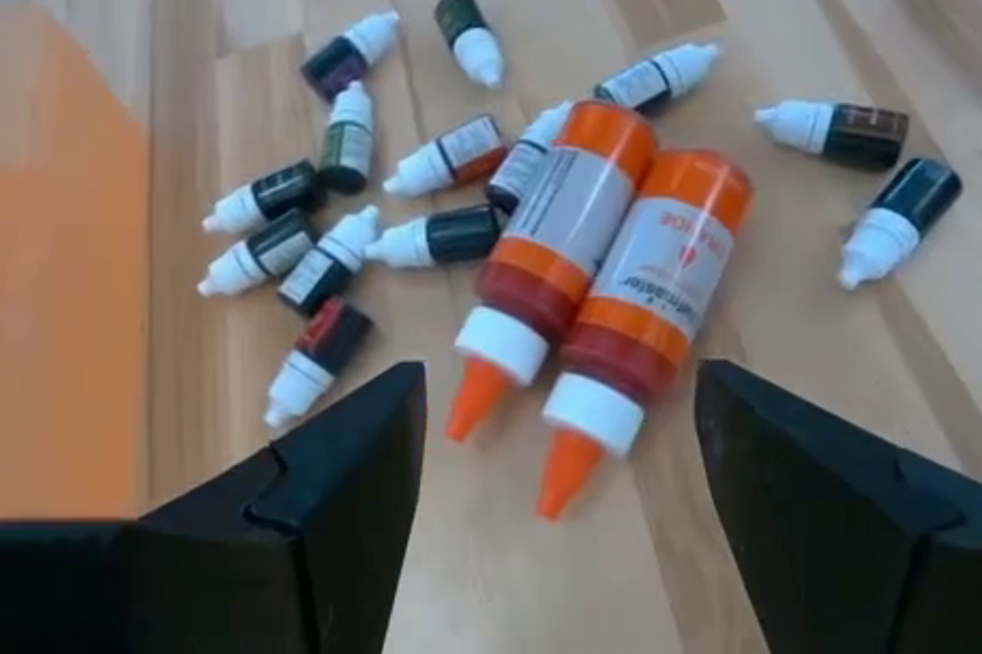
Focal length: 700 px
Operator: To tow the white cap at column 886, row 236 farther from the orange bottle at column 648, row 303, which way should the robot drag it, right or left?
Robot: right
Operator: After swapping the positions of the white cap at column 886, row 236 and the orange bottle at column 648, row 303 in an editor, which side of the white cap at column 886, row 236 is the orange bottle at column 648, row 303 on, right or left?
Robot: right
